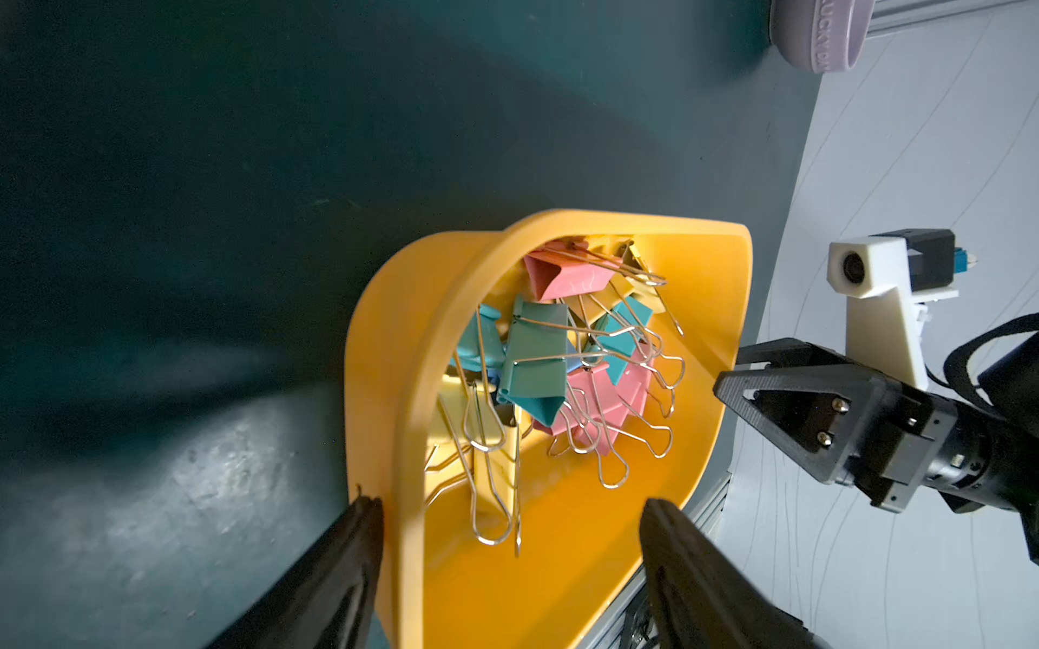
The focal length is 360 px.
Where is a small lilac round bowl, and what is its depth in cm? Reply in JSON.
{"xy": [817, 30], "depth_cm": 28.9}
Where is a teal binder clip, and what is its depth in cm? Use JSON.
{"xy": [532, 386], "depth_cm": 15.3}
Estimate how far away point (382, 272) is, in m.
0.121
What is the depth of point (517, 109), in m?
0.151
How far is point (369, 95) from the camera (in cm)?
11.1
